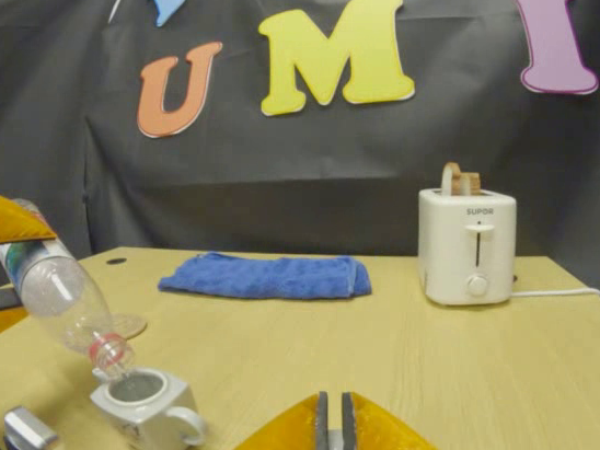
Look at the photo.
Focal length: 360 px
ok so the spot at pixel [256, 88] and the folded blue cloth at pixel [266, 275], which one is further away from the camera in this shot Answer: spot at pixel [256, 88]
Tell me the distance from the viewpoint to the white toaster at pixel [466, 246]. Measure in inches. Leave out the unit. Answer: 15.9
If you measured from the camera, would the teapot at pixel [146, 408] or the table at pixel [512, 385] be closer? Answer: teapot
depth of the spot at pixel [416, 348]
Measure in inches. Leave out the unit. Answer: 13.0
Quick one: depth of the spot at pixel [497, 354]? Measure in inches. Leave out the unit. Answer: 11.5
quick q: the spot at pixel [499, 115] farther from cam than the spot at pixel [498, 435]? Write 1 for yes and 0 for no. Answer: 1
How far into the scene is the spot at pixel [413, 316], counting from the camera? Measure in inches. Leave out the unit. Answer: 16.2
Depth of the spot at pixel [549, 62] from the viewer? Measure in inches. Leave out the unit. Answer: 17.0
